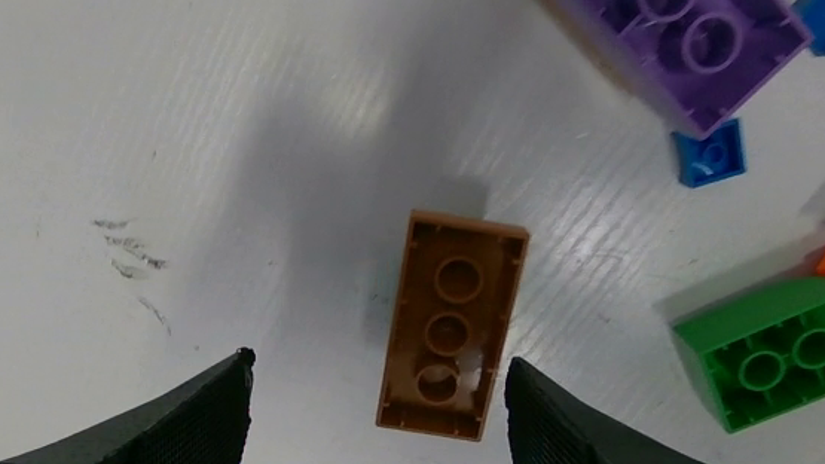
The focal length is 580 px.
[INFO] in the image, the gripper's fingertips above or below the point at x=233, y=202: below
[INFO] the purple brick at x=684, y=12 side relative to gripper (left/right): right
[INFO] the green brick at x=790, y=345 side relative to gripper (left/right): right
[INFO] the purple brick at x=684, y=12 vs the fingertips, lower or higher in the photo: higher
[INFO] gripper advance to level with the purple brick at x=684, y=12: 5.1 centimeters
